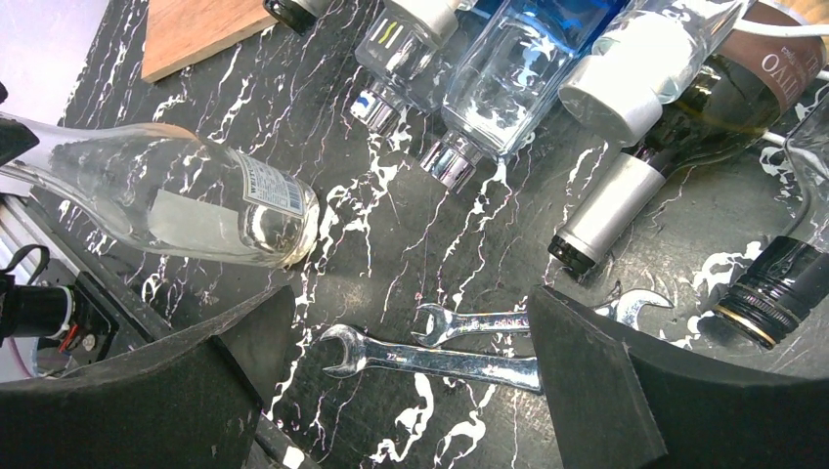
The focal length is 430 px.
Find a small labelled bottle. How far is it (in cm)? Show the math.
Position in the image: (540, 33)
Edge pixels: (471, 46), (552, 104)
Span in pixels = √((552 - 471)² + (104 - 46)²) = 100 px
Real span ≈ 6.0 cm
Distance from the camera = focal length · real span / span in pixels = 430 · 6.0 / 100 = 25.8 cm
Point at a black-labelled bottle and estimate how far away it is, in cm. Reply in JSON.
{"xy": [769, 300], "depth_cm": 18.9}
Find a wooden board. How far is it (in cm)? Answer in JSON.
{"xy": [194, 26], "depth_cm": 51.0}
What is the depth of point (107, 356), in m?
0.504
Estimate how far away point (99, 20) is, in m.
0.654
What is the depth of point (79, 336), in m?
0.525
